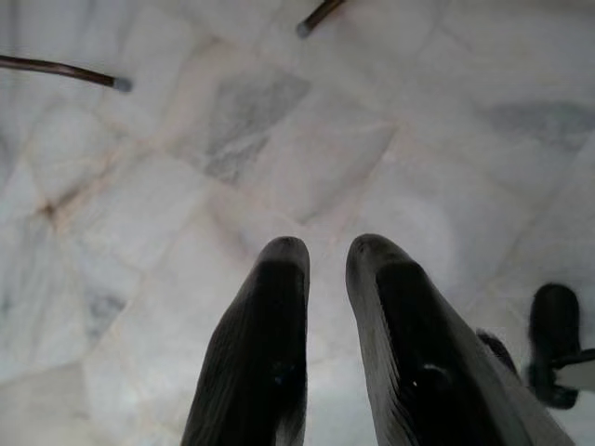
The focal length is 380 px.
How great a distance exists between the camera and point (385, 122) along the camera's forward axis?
0.70m

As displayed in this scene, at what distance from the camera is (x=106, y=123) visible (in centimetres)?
81.9

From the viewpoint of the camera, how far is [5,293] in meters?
0.83

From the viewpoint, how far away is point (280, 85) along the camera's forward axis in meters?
0.75

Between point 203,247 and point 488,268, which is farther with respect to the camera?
point 203,247

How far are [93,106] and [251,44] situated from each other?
0.38 meters

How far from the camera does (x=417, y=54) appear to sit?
0.73 metres

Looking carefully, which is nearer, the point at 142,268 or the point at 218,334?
the point at 218,334

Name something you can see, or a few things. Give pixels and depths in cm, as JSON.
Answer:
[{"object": "floor tiles", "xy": [280, 140], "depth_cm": 73.0}]

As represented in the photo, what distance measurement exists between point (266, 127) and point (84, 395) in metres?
0.67

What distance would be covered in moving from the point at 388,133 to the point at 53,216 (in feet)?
2.41

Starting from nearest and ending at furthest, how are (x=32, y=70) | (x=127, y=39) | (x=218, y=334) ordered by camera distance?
(x=218, y=334)
(x=32, y=70)
(x=127, y=39)

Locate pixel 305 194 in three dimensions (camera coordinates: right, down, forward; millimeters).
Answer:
(10, -51, 710)

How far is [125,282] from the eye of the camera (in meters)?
0.77

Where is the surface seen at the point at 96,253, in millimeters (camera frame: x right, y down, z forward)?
(-435, 68, 794)

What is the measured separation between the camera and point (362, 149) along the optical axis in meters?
0.70

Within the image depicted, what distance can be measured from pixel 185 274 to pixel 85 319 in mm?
249

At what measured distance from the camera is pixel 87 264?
0.80 meters
